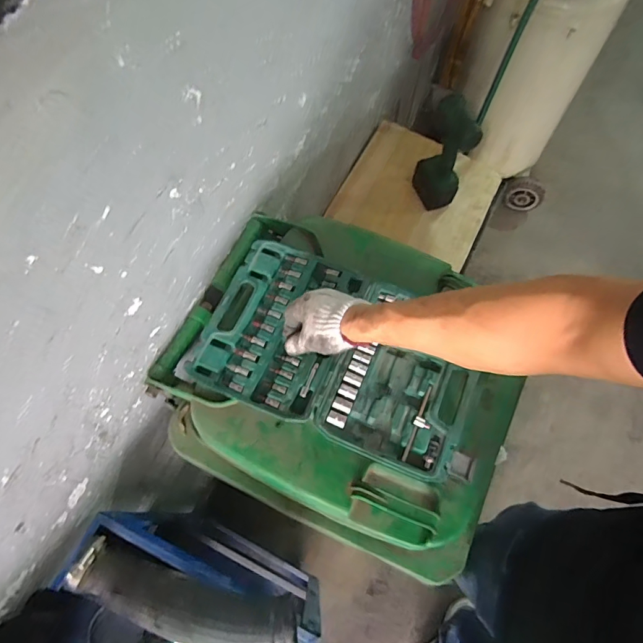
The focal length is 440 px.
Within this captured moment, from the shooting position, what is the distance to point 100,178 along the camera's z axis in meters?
0.462

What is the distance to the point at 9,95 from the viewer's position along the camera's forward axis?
1.182 feet

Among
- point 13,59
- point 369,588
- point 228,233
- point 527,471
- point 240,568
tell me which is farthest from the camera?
point 527,471

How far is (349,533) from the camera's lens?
0.619 meters

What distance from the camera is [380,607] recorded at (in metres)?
1.218

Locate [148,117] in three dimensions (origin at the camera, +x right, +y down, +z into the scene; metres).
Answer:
(-0.181, -0.212, 0.490)

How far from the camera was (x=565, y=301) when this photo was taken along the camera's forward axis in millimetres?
371

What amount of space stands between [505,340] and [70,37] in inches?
17.91

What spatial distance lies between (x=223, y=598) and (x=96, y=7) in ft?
2.048

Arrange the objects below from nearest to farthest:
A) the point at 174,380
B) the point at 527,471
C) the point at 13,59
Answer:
the point at 13,59 < the point at 174,380 < the point at 527,471

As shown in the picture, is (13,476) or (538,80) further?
(538,80)

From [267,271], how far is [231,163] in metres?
0.164

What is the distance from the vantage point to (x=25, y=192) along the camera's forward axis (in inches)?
15.62

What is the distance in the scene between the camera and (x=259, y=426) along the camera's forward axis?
2.062 feet

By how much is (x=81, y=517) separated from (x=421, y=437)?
1.715 ft

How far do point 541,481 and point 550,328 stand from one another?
1.200 m

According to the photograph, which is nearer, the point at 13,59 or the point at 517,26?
the point at 13,59

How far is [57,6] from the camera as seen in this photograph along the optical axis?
0.370 meters

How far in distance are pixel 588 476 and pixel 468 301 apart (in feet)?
4.013

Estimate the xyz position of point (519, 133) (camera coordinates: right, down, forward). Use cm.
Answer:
(65.5, -61.3, 148.7)

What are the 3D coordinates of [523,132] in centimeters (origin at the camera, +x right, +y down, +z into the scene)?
(67.1, -61.7, 149.1)

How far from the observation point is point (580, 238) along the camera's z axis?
1.919m

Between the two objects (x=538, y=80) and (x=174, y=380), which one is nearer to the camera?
(x=174, y=380)
